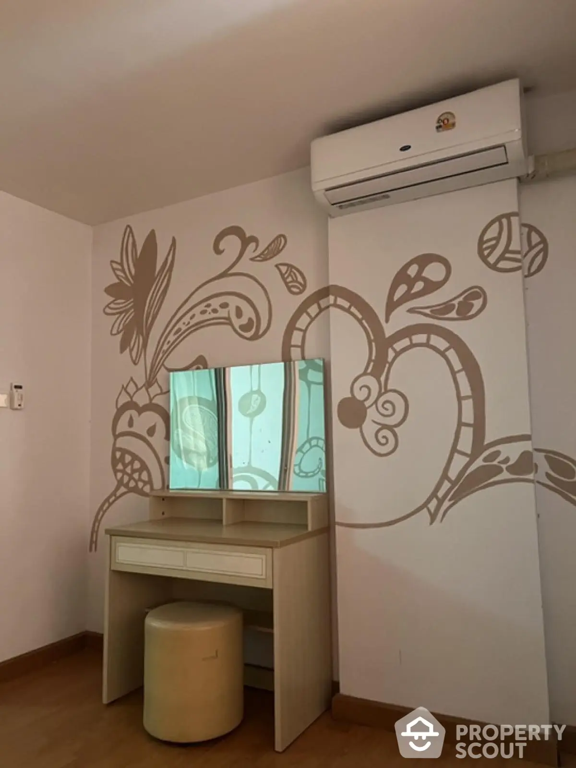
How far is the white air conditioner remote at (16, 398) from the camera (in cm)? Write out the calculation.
Opposite edges: (16, 383), (16, 410)
True size ≈ 13.8 cm
Apparent size = 410 - 383 = 27 px
Focal length ≈ 570 px
Distance from the camera = focal length * true size / apparent size = 570 * 13.8 / 27 = 291.3 cm
